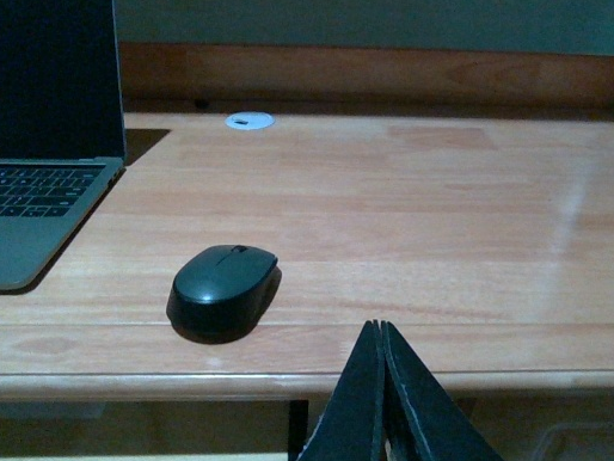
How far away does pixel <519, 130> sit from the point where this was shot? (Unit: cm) 59.5 cm
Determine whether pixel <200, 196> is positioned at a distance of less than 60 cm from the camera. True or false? true
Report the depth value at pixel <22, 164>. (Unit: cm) 47.6 cm
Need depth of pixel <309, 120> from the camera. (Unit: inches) 24.5 in
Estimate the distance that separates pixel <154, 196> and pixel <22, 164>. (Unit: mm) 140 mm
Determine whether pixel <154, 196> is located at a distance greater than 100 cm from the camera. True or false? false
